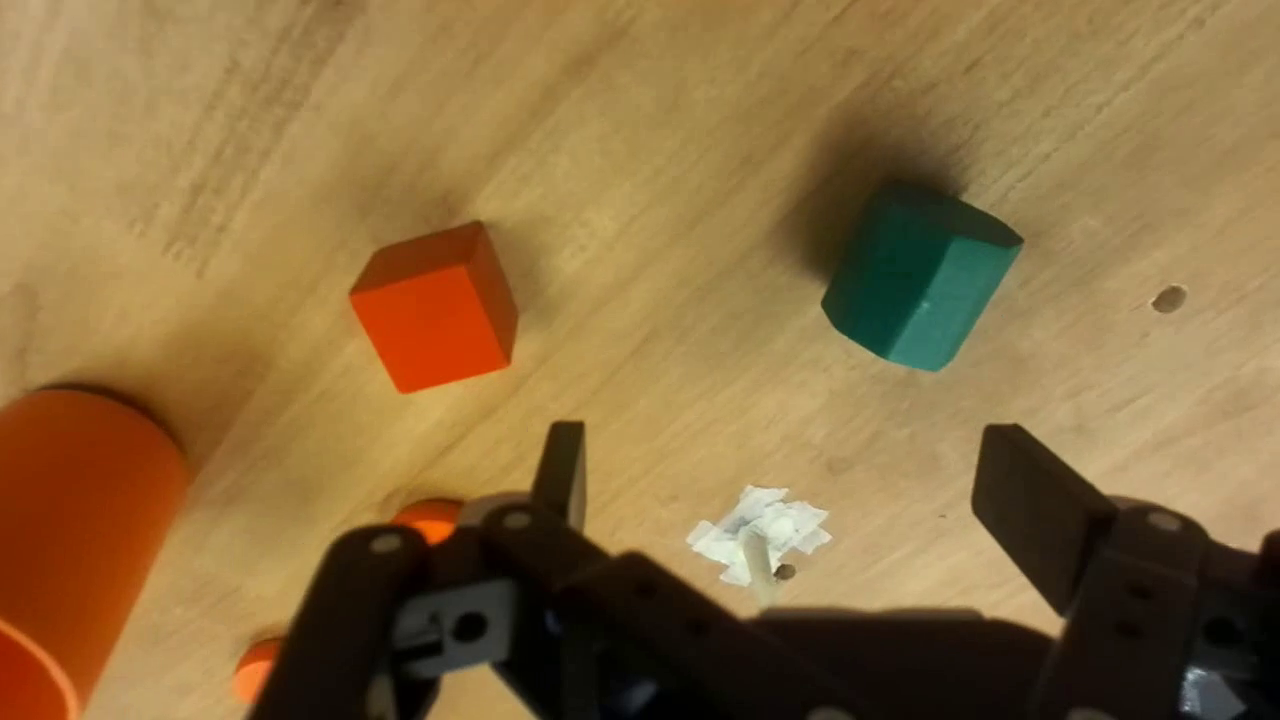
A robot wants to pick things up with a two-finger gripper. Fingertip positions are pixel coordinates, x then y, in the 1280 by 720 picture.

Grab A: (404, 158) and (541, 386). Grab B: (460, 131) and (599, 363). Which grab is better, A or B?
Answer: A

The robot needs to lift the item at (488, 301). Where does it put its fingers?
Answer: [[428, 398], [495, 179]]

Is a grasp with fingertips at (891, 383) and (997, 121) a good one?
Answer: Yes

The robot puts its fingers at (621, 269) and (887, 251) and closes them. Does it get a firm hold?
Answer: No

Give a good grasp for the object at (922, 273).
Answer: [[818, 359], [990, 139]]

